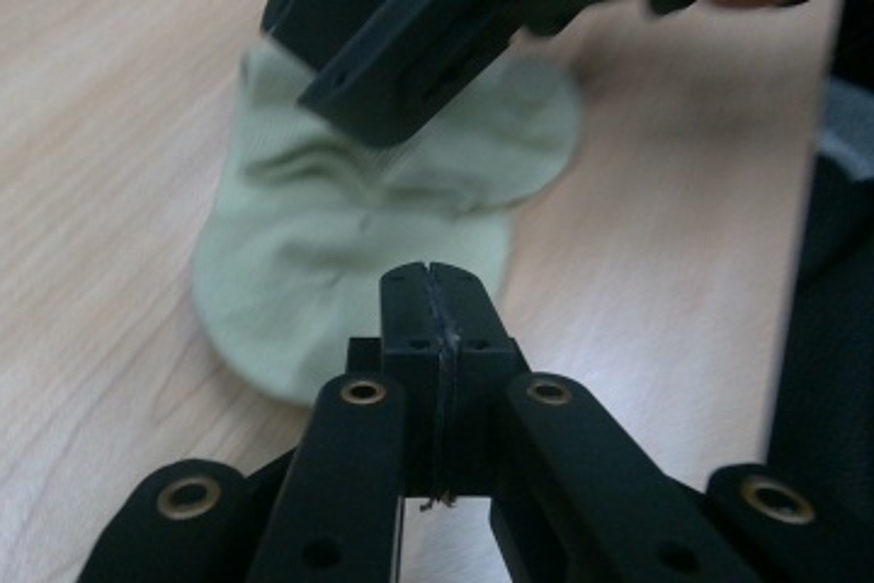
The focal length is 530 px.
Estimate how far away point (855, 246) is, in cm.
16.6
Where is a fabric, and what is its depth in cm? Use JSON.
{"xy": [336, 212], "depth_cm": 13.0}
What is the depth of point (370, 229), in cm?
13.1
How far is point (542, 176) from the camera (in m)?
0.16
